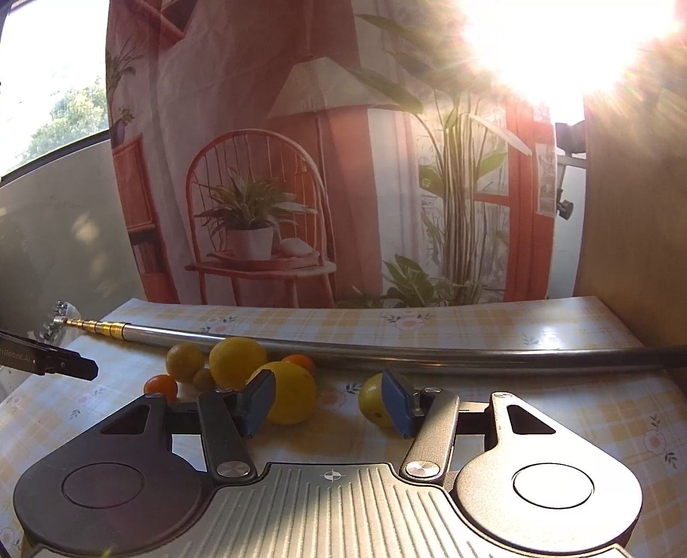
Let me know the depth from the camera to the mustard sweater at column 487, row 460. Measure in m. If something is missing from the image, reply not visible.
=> not visible
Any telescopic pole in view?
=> Yep
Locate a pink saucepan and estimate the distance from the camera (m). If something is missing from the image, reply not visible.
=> not visible
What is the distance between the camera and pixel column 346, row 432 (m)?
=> 0.260 metres
